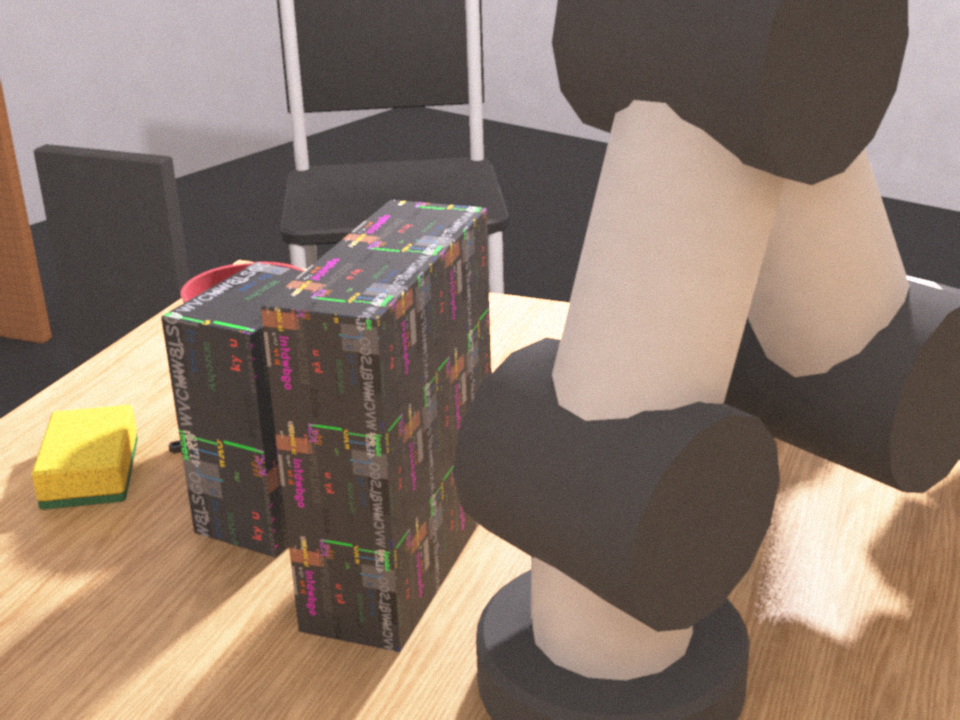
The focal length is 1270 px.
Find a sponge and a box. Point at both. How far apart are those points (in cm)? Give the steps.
Sponge: at (86, 457), depth ≈ 82.9 cm
Box: at (378, 415), depth ≈ 62.3 cm
Offset across the image ≈ 21.0 cm
Depth offset = 82.9 − 62.3 = 20.6 cm
Straight-line distance = √(offset across the image² + depth offset²) = √(21.0² + 20.6²) = 29.4 cm
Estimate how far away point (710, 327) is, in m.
0.55
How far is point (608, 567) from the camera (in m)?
0.55
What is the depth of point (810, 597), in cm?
72.0
